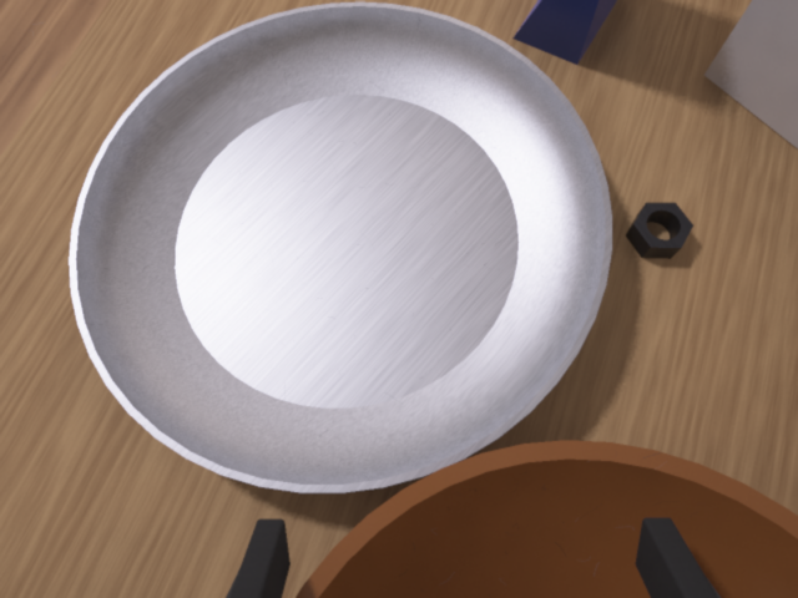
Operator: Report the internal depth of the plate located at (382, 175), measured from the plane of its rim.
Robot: 0.023 m
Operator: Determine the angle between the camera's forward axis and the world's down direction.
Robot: 20°
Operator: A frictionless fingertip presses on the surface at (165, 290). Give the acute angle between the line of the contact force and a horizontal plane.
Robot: 68°
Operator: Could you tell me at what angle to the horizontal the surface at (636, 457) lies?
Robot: 0°
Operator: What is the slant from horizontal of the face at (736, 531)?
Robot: 54°
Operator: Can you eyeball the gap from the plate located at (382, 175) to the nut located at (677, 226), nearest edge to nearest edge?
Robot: 0.018 m
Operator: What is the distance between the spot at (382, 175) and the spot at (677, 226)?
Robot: 0.118 m
